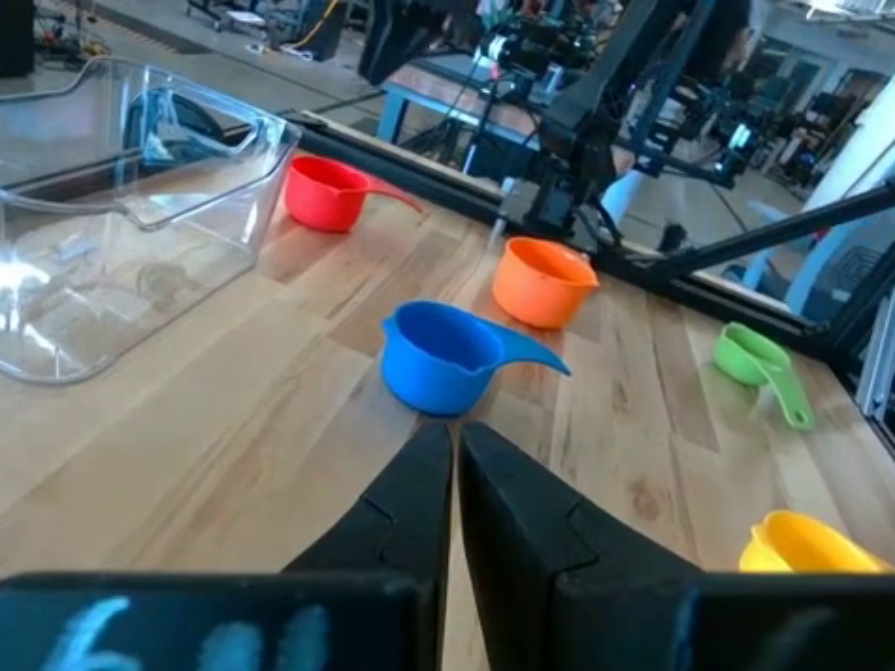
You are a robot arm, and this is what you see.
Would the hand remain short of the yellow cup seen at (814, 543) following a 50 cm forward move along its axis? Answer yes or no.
no
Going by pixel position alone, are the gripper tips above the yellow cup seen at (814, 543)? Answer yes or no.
yes
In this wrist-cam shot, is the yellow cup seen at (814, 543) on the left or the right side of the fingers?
right
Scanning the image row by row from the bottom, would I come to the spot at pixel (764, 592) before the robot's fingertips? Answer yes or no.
yes
